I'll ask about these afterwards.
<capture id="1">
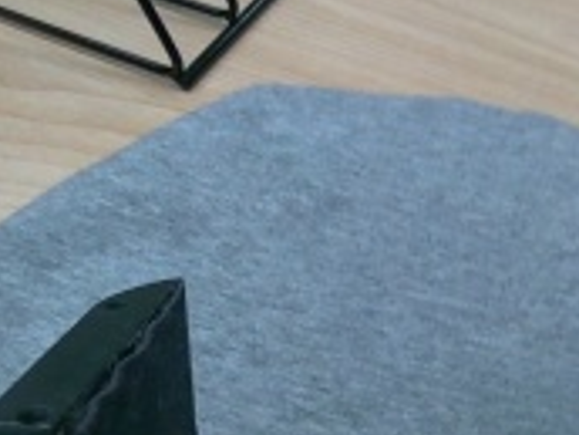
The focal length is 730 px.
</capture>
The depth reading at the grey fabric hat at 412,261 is 18.3 cm.
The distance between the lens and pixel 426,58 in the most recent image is 24.4 cm.
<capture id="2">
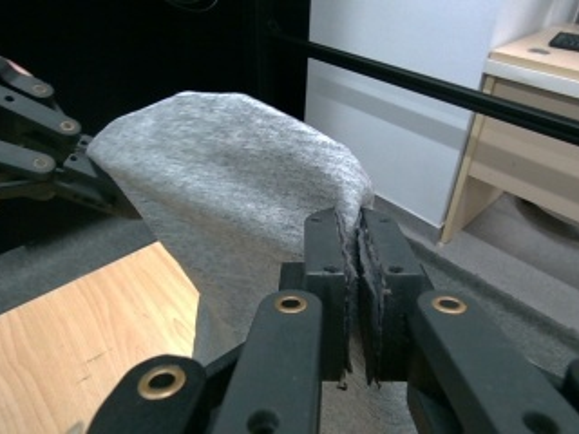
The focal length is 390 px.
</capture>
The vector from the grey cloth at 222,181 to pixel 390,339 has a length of 8.3 cm.
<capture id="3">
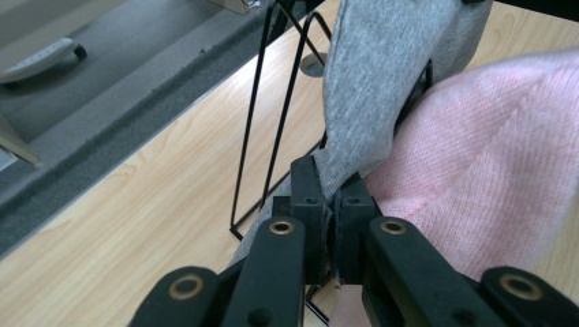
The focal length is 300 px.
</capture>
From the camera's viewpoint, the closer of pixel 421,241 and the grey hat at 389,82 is pixel 421,241.
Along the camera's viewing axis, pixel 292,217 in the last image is 8.2 cm out.
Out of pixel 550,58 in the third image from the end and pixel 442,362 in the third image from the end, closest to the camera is pixel 442,362 in the third image from the end.
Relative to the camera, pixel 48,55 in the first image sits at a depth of 24.6 cm.
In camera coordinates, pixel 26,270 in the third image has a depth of 28.3 cm.
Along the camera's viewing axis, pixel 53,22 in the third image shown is 96.1 cm out.
